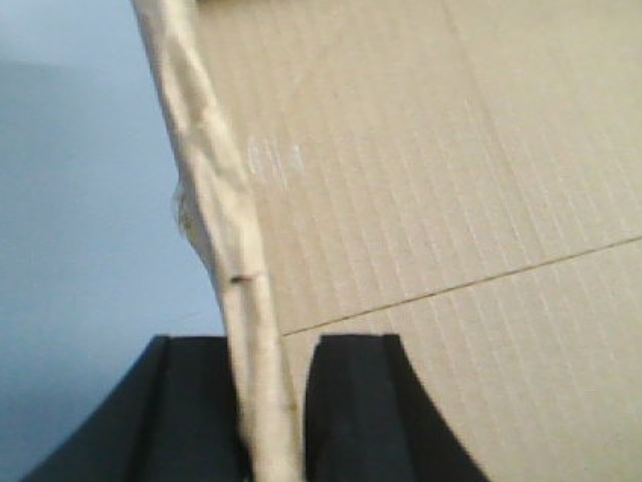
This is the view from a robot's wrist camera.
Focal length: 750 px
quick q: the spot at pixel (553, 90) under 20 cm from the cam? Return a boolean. false
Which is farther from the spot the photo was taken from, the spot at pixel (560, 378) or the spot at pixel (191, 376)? the spot at pixel (560, 378)
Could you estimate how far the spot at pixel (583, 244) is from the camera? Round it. 30 cm
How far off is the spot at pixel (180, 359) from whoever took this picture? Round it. 10 cm
